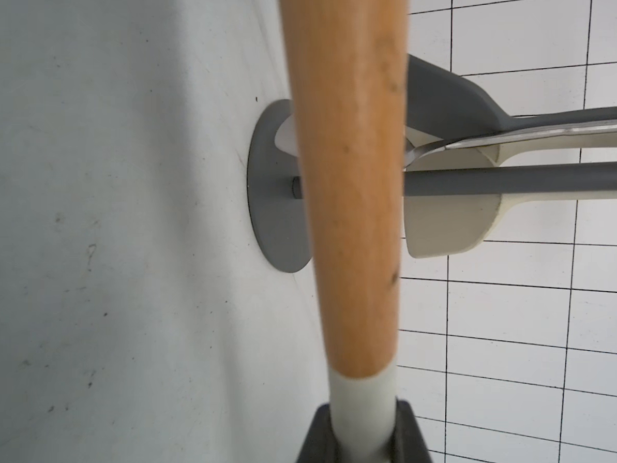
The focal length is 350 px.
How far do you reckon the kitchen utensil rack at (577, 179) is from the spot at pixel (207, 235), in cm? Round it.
Straight line: 25 cm.
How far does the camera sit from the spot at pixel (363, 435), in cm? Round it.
Around 7 cm.
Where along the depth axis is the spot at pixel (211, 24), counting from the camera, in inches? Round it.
Estimated at 9 in.
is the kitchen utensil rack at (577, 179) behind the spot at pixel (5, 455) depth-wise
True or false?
True.
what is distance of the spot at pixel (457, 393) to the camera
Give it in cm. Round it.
Roughly 50 cm from the viewpoint.
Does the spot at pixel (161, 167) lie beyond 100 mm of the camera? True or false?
True.
